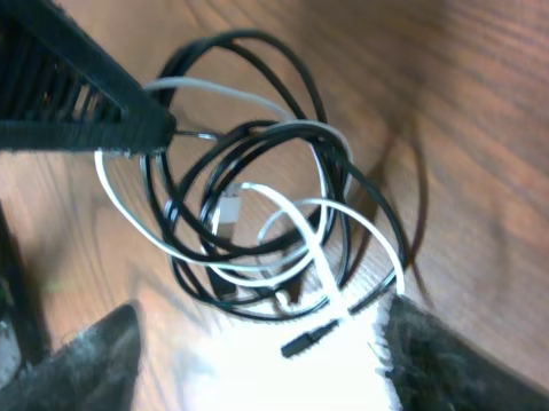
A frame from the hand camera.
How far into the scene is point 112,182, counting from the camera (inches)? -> About 15.0 inches.
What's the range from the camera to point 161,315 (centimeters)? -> The depth is 31.1 centimeters.
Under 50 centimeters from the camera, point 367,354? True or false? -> True.
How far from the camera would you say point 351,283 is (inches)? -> I'd estimate 8.8 inches.
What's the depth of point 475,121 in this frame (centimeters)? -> 20.1 centimeters or so.
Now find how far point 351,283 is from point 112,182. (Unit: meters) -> It's about 0.275 meters.
